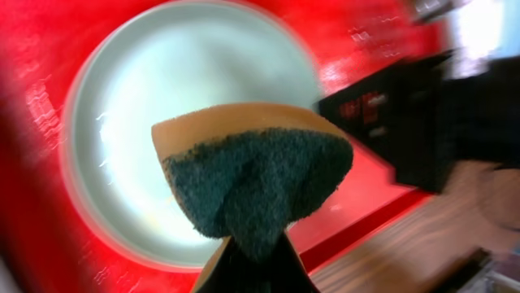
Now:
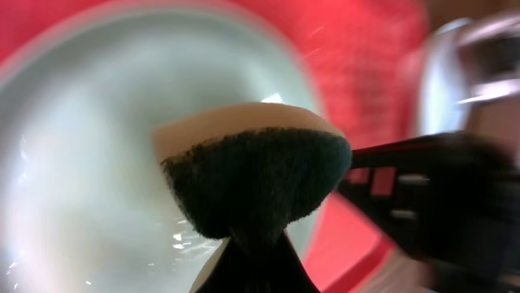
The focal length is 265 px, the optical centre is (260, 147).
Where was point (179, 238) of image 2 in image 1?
hidden
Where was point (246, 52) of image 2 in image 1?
[232, 20]
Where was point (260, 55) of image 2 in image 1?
[246, 20]
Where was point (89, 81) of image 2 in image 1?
[122, 69]
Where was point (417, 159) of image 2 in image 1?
[380, 75]
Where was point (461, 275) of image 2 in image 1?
[414, 165]
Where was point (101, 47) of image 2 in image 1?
[124, 44]
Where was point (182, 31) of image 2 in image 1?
[176, 18]
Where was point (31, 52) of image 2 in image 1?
[86, 58]
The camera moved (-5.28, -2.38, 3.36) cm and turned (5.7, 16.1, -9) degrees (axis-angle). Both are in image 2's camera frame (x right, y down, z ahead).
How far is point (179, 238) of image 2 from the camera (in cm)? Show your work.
Same point in image 1: hidden, so can't triangulate
Estimated depth ≈ 14.8 cm
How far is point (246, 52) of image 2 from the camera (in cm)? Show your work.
Same point in image 1: (232, 20)
Lens distortion: small
With the camera's turn undone = (232, 20) rotated by (-5.7, -16.1, 9) degrees = (175, 36)
Parallax in x = 175 − 246 = -71 px
Pixels from centre = 175 − 260 = -85 px
Depth = (focal length × move right − pixels from centre × move ahead) / parallax = (265 × (-5.28) − (-85) × 3.36) / (-71) = (-1399.2 − (-285.6)) / (-71) = -1113.6 / (-71) = 15.7 cm
